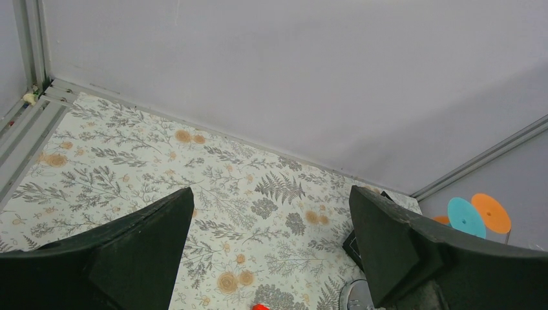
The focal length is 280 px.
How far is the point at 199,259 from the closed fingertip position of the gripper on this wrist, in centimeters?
44.1

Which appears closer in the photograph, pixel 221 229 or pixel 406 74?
pixel 221 229

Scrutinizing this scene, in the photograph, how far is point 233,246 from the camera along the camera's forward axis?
57.7 centimetres

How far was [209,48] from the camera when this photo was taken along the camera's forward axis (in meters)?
0.572

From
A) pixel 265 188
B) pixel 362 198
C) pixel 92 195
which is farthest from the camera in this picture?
pixel 265 188

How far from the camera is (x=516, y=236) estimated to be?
0.762 meters

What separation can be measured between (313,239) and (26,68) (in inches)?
28.43

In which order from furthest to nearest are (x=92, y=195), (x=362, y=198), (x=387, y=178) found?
(x=387, y=178) > (x=92, y=195) > (x=362, y=198)

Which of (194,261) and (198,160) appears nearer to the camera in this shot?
(194,261)

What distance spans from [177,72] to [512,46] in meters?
0.732

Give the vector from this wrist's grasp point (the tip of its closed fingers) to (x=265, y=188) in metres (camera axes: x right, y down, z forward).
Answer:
(-0.024, 0.059, 0.563)

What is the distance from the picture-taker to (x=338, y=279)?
65.6 cm

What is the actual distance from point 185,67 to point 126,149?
0.217 meters

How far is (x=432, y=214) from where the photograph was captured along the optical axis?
1.008m

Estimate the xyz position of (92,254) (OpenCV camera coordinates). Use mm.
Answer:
(-45, 24, 67)

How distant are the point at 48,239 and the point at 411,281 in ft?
1.768

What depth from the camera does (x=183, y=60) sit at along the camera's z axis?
591 millimetres

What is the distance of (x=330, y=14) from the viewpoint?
0.528 metres

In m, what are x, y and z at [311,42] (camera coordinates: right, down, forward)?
(0.074, -0.237, 0.571)

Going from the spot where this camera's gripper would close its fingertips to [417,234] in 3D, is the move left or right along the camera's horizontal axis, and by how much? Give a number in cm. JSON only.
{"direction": "right", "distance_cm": 4.4}

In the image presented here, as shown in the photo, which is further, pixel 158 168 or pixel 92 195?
pixel 158 168

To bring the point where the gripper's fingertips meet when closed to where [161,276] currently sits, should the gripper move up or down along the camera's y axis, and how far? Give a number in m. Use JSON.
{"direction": "down", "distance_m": 0.028}

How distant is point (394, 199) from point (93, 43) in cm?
99.3

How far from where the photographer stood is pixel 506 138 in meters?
0.824

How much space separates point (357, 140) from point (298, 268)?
1.306 ft

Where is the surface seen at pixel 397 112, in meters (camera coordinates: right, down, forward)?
(0.320, -0.121, 0.729)

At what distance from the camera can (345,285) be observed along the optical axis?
0.658 m
